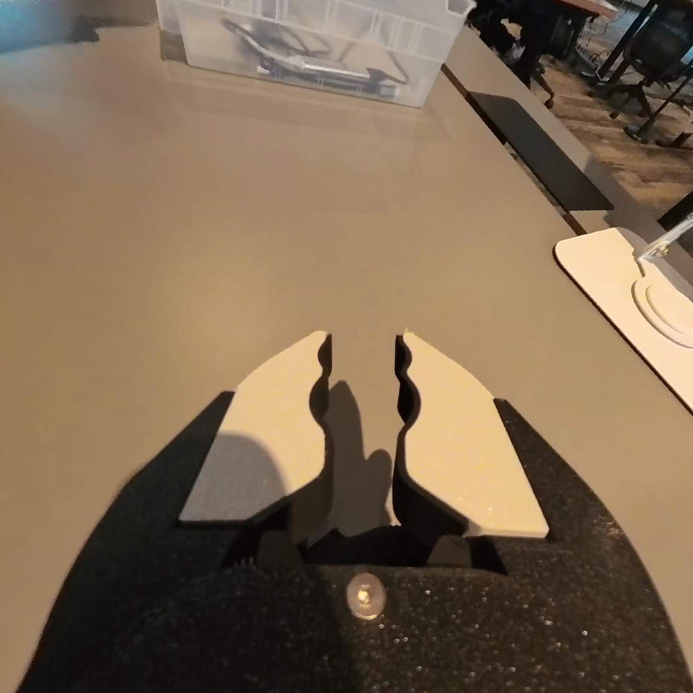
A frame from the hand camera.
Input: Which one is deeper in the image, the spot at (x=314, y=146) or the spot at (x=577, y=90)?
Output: spot at (x=577, y=90)
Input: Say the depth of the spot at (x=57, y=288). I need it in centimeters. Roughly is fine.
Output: 20
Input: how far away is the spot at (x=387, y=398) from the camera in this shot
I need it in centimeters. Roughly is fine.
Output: 21
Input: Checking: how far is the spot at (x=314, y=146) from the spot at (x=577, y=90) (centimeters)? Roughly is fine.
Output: 446
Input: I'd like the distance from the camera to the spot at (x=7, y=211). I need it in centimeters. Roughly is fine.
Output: 22
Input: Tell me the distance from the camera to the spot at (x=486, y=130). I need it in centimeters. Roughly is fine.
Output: 45
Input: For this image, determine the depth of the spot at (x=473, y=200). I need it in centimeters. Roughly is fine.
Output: 35
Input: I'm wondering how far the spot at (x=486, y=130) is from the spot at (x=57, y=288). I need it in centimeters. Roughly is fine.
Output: 50
